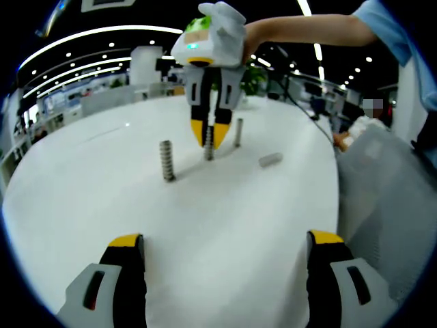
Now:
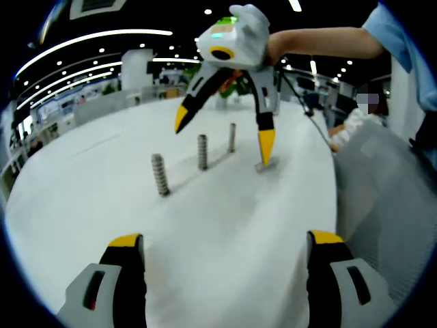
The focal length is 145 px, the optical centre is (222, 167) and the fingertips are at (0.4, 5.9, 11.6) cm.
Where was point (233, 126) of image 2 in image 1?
[241, 121]
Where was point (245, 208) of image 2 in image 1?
[248, 202]
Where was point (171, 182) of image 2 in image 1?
[176, 168]
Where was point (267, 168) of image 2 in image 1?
[271, 164]
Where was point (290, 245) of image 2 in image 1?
[290, 242]
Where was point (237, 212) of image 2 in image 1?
[240, 206]
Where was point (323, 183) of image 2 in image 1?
[325, 183]
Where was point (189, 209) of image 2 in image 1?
[193, 197]
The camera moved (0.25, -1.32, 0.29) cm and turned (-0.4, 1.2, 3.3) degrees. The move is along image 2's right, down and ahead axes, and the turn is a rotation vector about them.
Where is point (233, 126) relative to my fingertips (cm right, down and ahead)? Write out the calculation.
In image 1: (241, 121)
Lens distortion: small
With the camera's turn undone = (241, 121) rotated by (0.4, -1.2, -3.3) degrees = (235, 119)
Shift in y = 119 - 126 = -7 px, too small to triangulate
Depth by eye ~ 26.7 cm
Right of the camera ~ 2.1 cm
Down from the camera ~ -7.8 cm
From the fingertips = (right, down, depth) - fingertips = (2.1, -7.8, 26.7) - (0.4, 5.9, 11.6) = (1.7, -13.7, 15.1) cm
Would the fingertips close on that exact spot? no
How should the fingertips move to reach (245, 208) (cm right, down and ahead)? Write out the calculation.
In image 1: (248, 202)
Lens distortion: small
With the camera's turn undone = (248, 202) rotated by (0.4, -1.2, -3.3) degrees = (247, 199)
Shift in y = 199 - 208 = -9 px, too small to triangulate
Depth by eye ~ 17.3 cm
Right of the camera = (x - centre x) * depth / focal length = (245 - 222) * 17.3 / 145 = 2.7 cm
Down from the camera = (y - centre y) * depth / focal length = (208 - 167) * 17.3 / 145 = 4.9 cm
From the fingertips = (right, down, depth) - fingertips = (2.7, 4.9, 17.3) - (0.4, 5.9, 11.6) = (2.3, -1.0, 5.7) cm
Would the fingertips close on that exact spot? no
